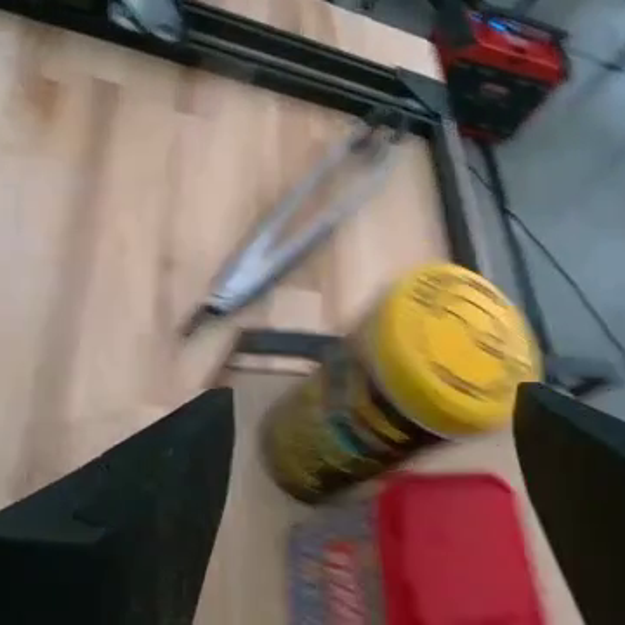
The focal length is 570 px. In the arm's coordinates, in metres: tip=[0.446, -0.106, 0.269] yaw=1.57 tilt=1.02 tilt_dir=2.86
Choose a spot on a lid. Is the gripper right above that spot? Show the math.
Lid: at (455, 348)
Going straight down, the gripper lands at: (142, 597)
Offset right in the picture: about 0.031 m
Offset up in the picture: about 0.030 m
Picture right, in the arm's axes = (cos(yaw), sin(yaw)) = (cos(1.57), sin(1.57)) = (0.001, 1.000)
Picture up, in the arm's axes = (-sin(yaw), cos(yaw)) = (-1.000, 0.001)
Move = offset right * picture right + offset up * picture up = 0.031 * (0.001, 1.000) + 0.030 * (-1.000, 0.001) = (-0.030, 0.031) m
Target = tip + move = (0.446, -0.106) + (-0.030, 0.031) = (0.416, -0.075) m
Length of the move = sqrt((-0.030)^2 + 0.031^2) = 0.043 m
Lined up (within 0.02 m)? 0.043 >= 0.02, so no
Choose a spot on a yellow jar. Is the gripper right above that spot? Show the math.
Yellow jar: at (412, 388)
Going straight down, the gripper lands at: (142, 597)
Offset right in the picture: about 0.021 m
Offset up in the picture: about 0.019 m
Picture right, in the arm's axes = (cos(yaw), sin(yaw)) = (cos(1.57), sin(1.57)) = (0.001, 1.000)
Picture up, in the arm's axes = (-sin(yaw), cos(yaw)) = (-1.000, 0.001)
Move = offset right * picture right + offset up * picture up = 0.021 * (0.001, 1.000) + 0.019 * (-1.000, 0.001) = (-0.019, 0.021) m
Target = tip + move = (0.446, -0.106) + (-0.019, 0.021) = (0.427, -0.085) m
Length of the move = sqrt((-0.019)^2 + 0.021^2) = 0.028 m
Lined up (within 0.02 m)? 0.028 >= 0.02, so no
